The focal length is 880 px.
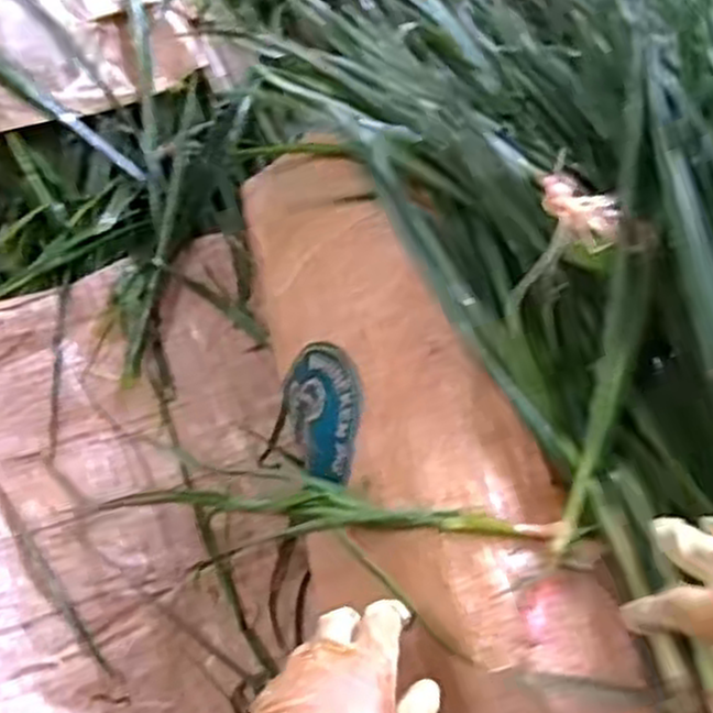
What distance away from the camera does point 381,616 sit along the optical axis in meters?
0.421

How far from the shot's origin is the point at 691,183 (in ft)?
1.553

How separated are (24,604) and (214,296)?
0.283 metres

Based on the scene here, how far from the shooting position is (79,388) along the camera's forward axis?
71.2 centimetres

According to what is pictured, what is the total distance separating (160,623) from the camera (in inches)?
24.46

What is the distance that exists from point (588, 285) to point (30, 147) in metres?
0.475

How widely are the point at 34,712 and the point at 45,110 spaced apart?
0.460 meters

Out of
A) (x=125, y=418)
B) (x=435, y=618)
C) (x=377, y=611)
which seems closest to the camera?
(x=377, y=611)

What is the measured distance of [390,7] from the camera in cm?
75.5

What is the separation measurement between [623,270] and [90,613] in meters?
0.428

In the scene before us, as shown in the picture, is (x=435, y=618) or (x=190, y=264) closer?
(x=435, y=618)

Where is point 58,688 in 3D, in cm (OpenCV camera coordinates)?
(-19.9, 22.3, 58.5)

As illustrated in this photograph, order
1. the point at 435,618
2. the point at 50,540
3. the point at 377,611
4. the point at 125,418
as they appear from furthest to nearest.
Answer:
the point at 125,418, the point at 50,540, the point at 435,618, the point at 377,611

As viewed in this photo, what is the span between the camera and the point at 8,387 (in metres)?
0.699

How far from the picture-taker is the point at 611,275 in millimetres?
481

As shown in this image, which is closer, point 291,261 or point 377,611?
point 377,611

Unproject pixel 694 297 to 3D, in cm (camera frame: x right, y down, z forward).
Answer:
(18.1, -3.1, 46.8)

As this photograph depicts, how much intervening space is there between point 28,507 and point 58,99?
1.094ft

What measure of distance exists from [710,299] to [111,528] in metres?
0.449

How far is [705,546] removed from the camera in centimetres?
41.4

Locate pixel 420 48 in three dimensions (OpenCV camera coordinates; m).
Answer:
(0.051, -0.237, 0.697)

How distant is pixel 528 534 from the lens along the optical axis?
46.1 cm
